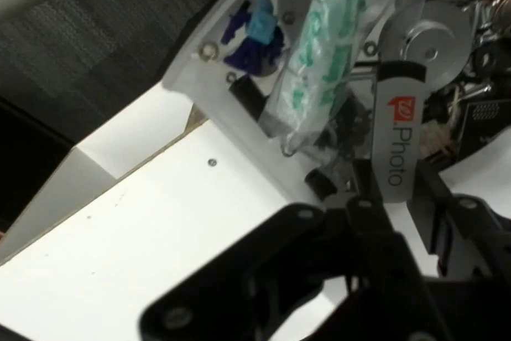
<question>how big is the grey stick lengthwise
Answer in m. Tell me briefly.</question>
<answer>around 0.055 metres</answer>
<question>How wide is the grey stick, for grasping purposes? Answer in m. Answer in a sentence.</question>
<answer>I'd say 0.019 metres.</answer>
